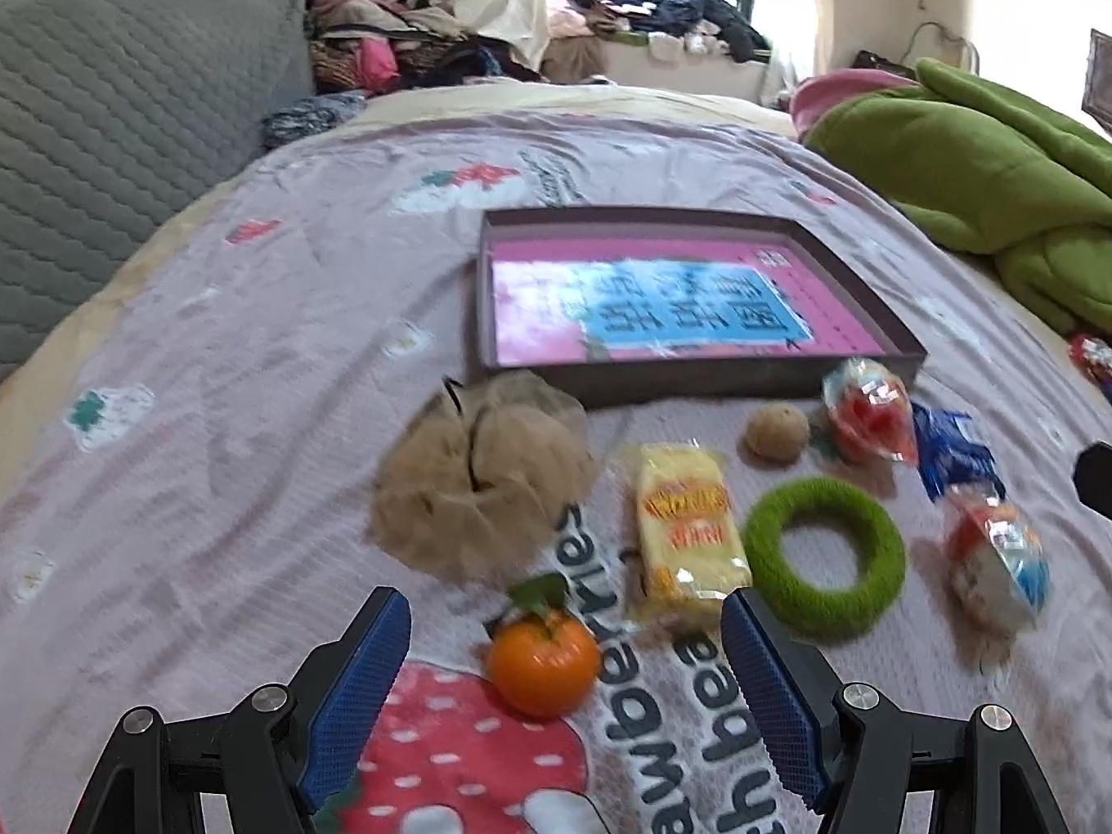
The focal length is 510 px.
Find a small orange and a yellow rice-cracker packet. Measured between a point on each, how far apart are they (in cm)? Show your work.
Small orange: at (544, 662), depth ≈ 15.6 cm
Yellow rice-cracker packet: at (693, 558), depth ≈ 18.2 cm
Gap in the image plane ≈ 6.2 cm
Depth gap = 18.2 - 15.6 = 2.6 cm
Distance = sqrt(gap in the image plane^2 + depth gap^2) = sqrt(6.2^2 + 2.6^2) = 6.7 cm
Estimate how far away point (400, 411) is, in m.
0.260
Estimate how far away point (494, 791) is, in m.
0.138
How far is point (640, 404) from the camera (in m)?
0.273
